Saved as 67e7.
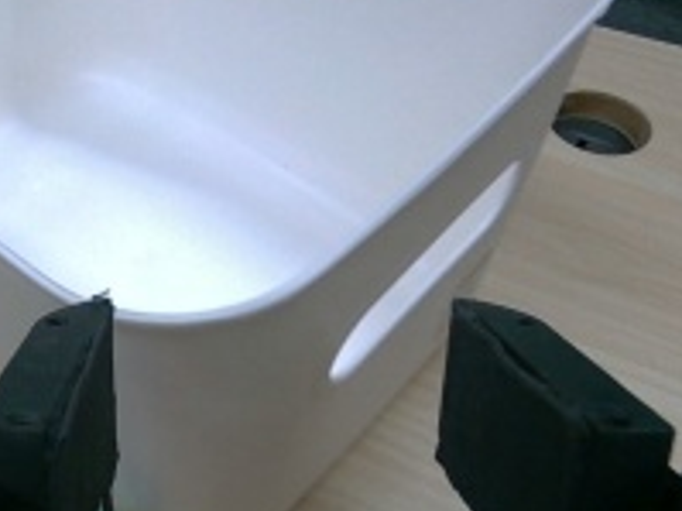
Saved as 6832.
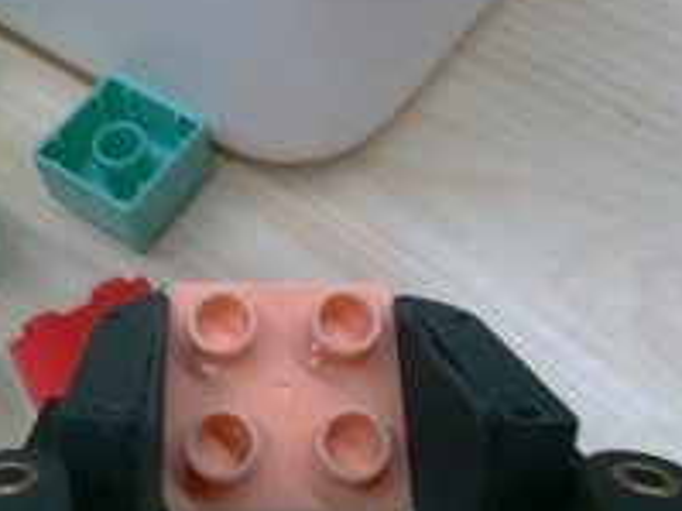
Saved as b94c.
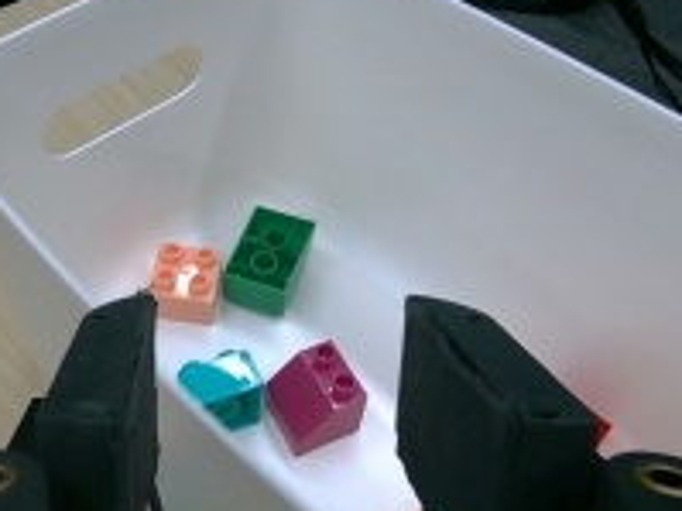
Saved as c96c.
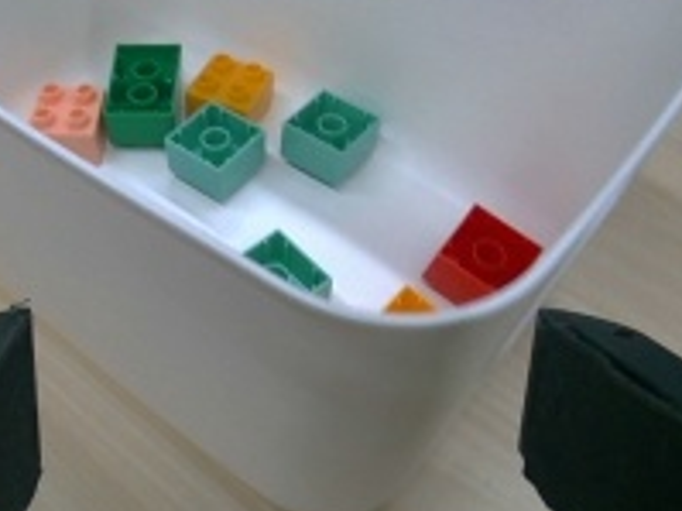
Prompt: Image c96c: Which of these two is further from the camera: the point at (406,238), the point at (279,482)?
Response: point at (406,238)

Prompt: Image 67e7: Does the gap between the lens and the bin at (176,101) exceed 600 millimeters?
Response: no

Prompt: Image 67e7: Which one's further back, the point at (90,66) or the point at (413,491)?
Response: point at (90,66)

